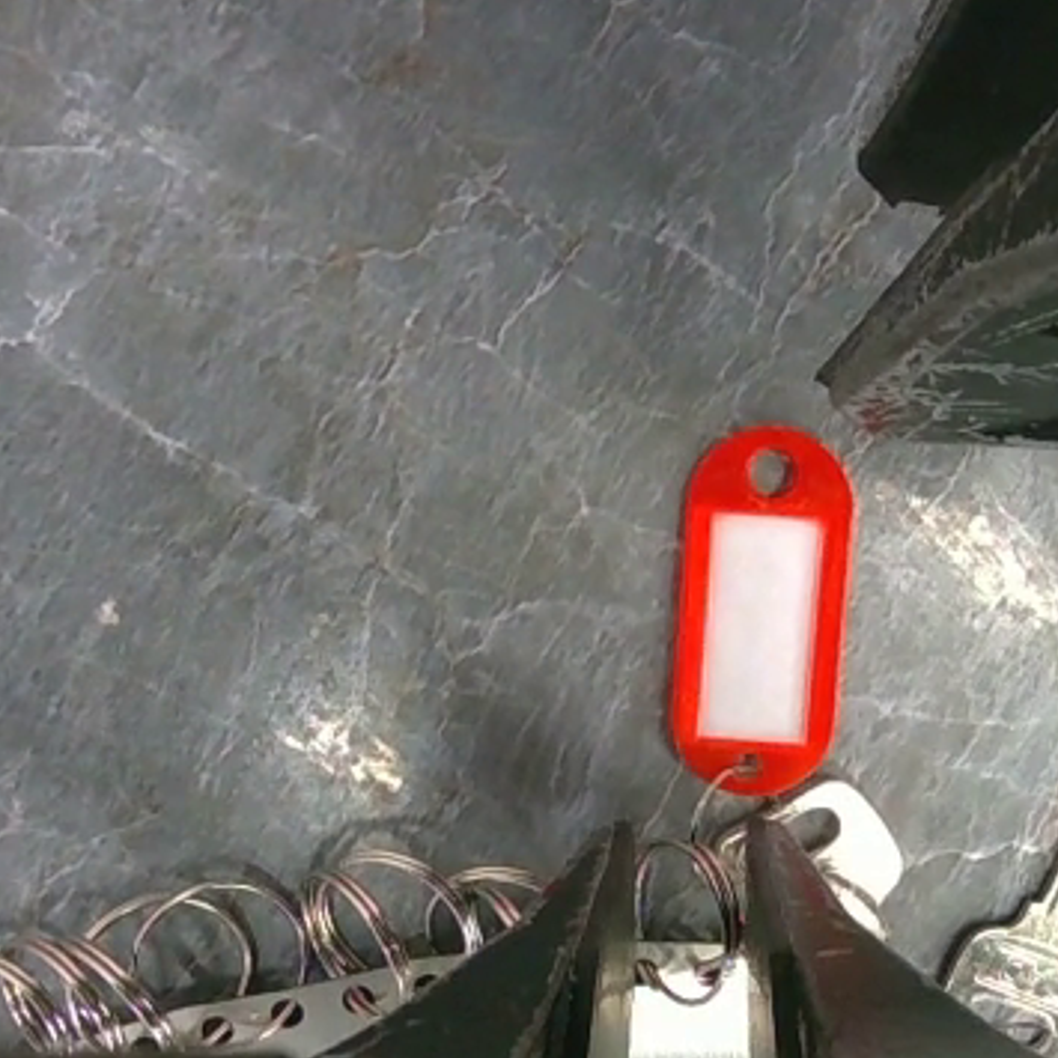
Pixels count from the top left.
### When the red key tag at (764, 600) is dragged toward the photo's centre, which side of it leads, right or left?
Left.

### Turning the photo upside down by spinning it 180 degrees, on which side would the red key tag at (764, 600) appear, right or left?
Left.

